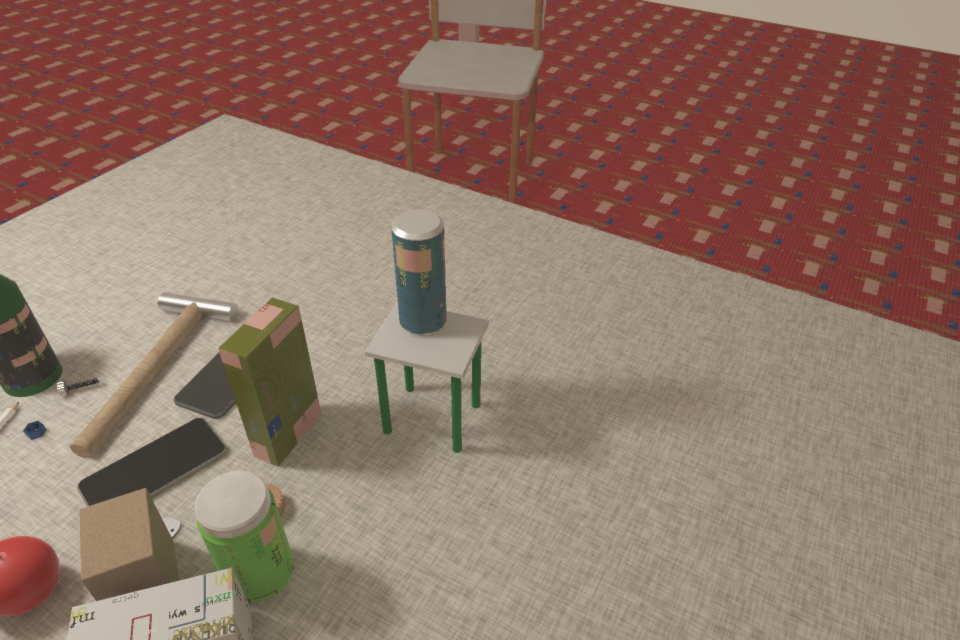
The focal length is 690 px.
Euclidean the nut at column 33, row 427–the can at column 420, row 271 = 52.6 centimetres
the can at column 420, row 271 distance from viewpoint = 69.6 centimetres
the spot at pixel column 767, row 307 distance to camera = 102.0 centimetres
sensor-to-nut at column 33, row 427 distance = 82.6 centimetres
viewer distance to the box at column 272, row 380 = 73.0 centimetres
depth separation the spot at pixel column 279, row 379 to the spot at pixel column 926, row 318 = 135.6 centimetres
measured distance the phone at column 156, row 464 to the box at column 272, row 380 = 18.7 centimetres
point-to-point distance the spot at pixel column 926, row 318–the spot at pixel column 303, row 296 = 195.0 centimetres
